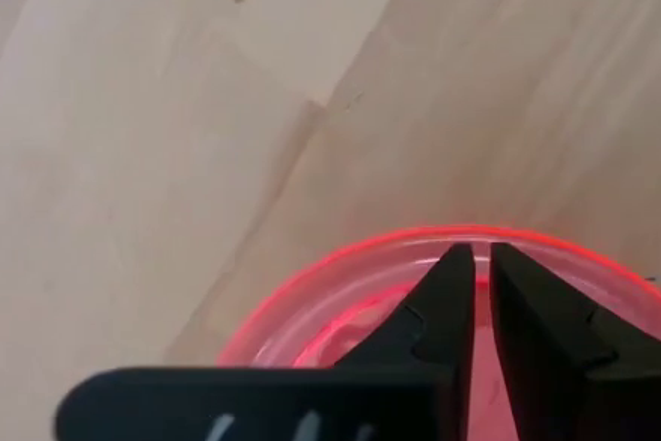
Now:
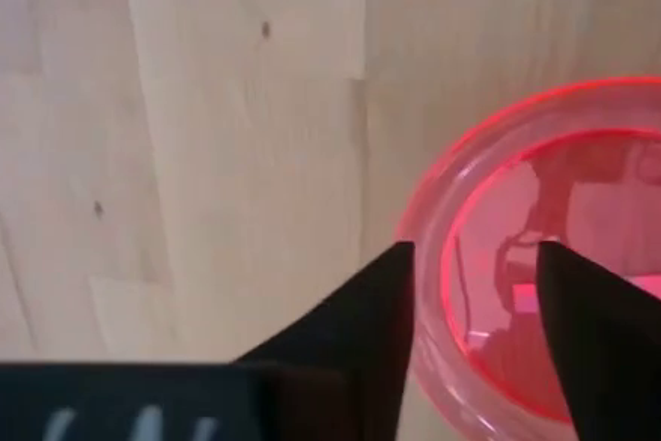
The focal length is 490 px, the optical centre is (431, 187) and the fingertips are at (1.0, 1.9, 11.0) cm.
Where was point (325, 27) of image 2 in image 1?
[312, 30]
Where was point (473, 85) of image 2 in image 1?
[442, 180]
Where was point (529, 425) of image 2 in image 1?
out of view
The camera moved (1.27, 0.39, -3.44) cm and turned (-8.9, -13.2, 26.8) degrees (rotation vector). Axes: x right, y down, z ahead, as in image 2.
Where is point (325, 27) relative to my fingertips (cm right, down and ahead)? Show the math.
In image 1: (312, 30)
Lens distortion: small
Without the rotation = (312, 30) rotated by (8.9, 13.2, -26.8) degrees = (345, 0)
Parallax in y = 0 - 27 = -27 px
Pixels from centre = 0 - 187 = -187 px
Depth = (focal length * move down - pixels from centre * move ahead) / parallax = (490 * 0.39 - (-187) * (-3.44)) / (-27) = (191.1 - 643.28) / (-27) = -452.18 / (-27) = 16.7 cm
Right of the camera = (x - centre x) * depth / focal length = (325 - 431) * 16.7 / 490 = -3.6 cm
Down from the camera = (y - centre y) * depth / focal length = (27 - 187) * 16.7 / 490 = -5.5 cm
Offset = (right, down, depth) - fingertips = (-3.6, -5.5, 16.7) - (1.0, 1.9, 11.0) = (-4.6, -7.4, 5.7) cm
If I closed now, would that point be between the fingertips? no
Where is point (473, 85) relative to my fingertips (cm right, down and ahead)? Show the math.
In image 1: (442, 180)
Lens distortion: small
Without the rotation = (442, 180) rotated by (8.9, 13.2, -26.8) degrees = (532, 73)
Parallax in x = 532 - 473 = 59 px
Pixels from centre = 532 - 431 = 101 px
Depth = (focal length * move right - pixels from centre * move ahead) / parallax = (490 * 1.27 - 101 * (-3.44)) / 59 = (622.3 - (-347.44)) / 59 = 969.74 / 59 = 16.4 cm
Right of the camera = (x - centre x) * depth / focal length = (473 - 431) * 16.4 / 490 = 1.4 cm
Down from the camera = (y - centre y) * depth / focal length = (85 - 187) * 16.4 / 490 = -3.4 cm
Offset = (right, down, depth) - fingertips = (1.4, -3.4, 16.4) - (1.0, 1.9, 11.0) = (0.4, -5.3, 5.4) cm
If I closed now, would that point be between the fingertips? no
